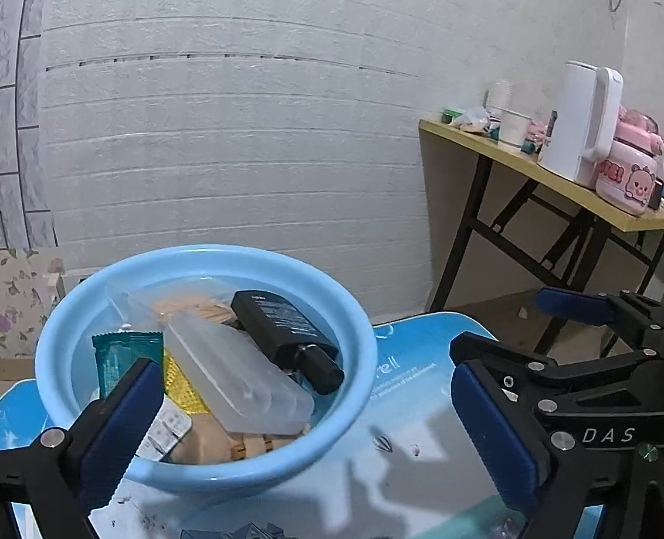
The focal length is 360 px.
depth of the blue basin near (351, 335)
Reply in plain English.

The camera sees the blue basin near (351, 335) at a depth of 0.279 m.

What's the distance from my viewpoint to pixel (274, 203)? Reply in plain English.

The camera's distance to pixel (274, 203) comes out to 0.821 m.

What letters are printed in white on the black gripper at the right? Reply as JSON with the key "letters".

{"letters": "DAS"}

What is the distance between the camera and the spot near (362, 529)? Reply in plain English.

The range from the camera to the spot near (362, 529) is 0.213 m.

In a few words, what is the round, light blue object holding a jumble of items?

a plastic basin

Pixel (102, 79) to pixel (475, 402), how far? Reply in plain English.

The actual distance between pixel (102, 79) and pixel (475, 402) is close to 0.761 m.

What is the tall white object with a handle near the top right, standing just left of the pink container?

a jug or kettle

